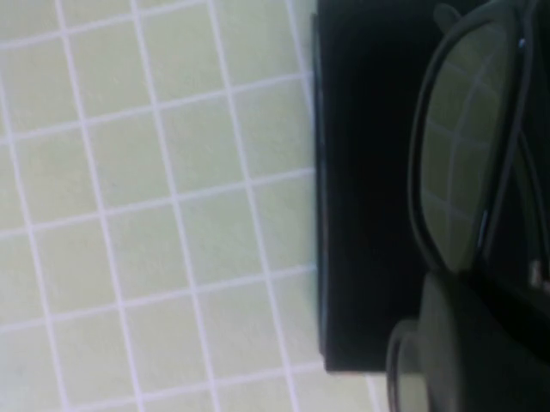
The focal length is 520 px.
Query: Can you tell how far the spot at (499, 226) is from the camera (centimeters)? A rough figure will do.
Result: Close to 23 centimetres.
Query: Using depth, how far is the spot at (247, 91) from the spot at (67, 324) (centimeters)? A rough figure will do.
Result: Around 15 centimetres.
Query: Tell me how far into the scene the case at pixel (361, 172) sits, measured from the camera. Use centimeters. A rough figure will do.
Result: Around 24 centimetres.
